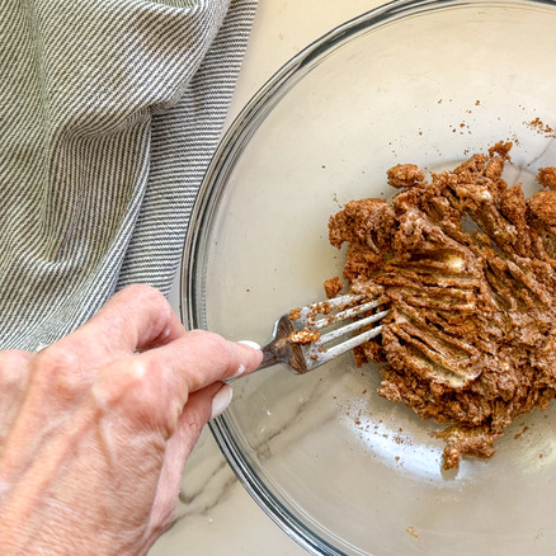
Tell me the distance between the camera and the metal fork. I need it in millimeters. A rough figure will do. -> The range from the camera to the metal fork is 396 mm.
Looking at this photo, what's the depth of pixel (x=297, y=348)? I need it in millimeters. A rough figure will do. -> In this image, the depth of pixel (x=297, y=348) is roughly 381 mm.
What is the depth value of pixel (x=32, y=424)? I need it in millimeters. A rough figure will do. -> Pixel (x=32, y=424) lies at roughly 306 mm from the camera.
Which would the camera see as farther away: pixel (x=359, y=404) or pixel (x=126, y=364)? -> Of the two, pixel (x=359, y=404) and pixel (x=126, y=364), the farther is pixel (x=359, y=404).
